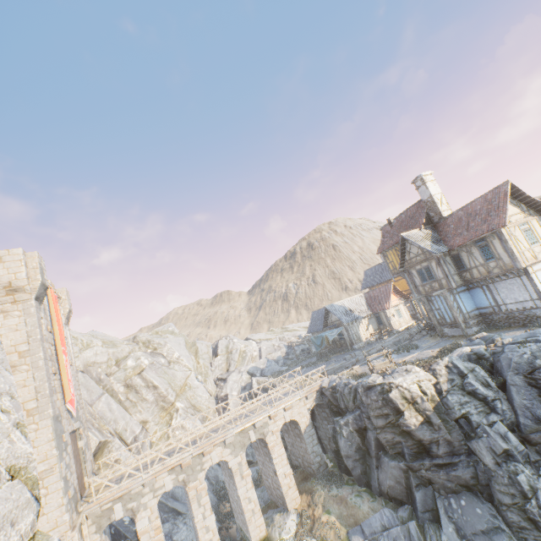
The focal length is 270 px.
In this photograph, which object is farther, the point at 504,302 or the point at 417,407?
the point at 504,302

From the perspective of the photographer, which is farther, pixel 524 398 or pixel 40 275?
pixel 40 275

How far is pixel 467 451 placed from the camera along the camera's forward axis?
14.8 m

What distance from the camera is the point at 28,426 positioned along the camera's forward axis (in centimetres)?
1357

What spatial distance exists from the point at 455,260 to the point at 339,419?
53.7 feet

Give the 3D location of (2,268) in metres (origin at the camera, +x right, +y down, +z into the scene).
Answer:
(-14.77, -0.12, 14.89)

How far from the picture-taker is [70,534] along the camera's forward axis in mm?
12742

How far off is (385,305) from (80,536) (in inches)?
1357

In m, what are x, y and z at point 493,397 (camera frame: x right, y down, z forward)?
(12.25, 7.00, 14.88)

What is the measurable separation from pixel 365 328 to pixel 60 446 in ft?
108

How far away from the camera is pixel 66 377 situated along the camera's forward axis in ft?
55.9

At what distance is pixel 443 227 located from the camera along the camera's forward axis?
2464 cm

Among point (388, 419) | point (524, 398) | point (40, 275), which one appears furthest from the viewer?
point (388, 419)

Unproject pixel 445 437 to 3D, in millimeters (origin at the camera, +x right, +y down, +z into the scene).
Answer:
(9914, 9436, 15289)

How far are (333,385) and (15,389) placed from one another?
19.6 metres

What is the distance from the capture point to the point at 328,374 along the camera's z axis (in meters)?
27.7

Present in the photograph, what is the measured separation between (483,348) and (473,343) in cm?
160

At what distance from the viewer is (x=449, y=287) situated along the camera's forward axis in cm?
2275

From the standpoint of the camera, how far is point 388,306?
116ft

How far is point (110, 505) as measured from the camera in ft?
51.3

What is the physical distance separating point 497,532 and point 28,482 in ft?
64.1

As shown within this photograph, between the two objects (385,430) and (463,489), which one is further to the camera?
(385,430)

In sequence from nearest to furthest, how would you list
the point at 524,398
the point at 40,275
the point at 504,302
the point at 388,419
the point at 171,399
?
1. the point at 524,398
2. the point at 40,275
3. the point at 388,419
4. the point at 504,302
5. the point at 171,399
